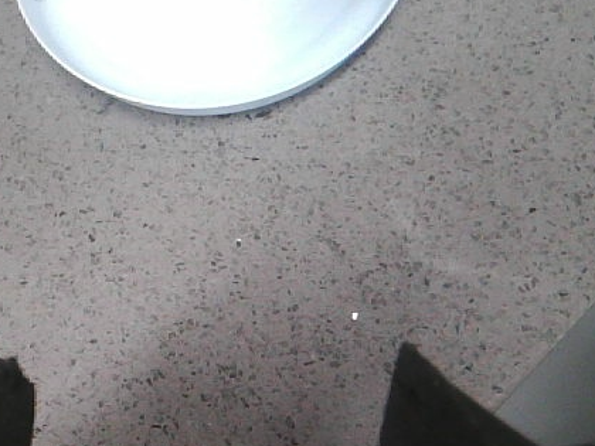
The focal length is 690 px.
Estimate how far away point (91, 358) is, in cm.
27.2
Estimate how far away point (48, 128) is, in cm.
31.2
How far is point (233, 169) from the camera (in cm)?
29.5
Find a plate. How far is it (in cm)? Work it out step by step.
Pixel: (176, 29)
Edges: (31, 29), (374, 29)
Apparent size = 374 - 31 = 343 px
True size ≈ 15.0 cm
Depth = focal length * true size / apparent size = 690 * 15.0 / 343 = 30.2 cm
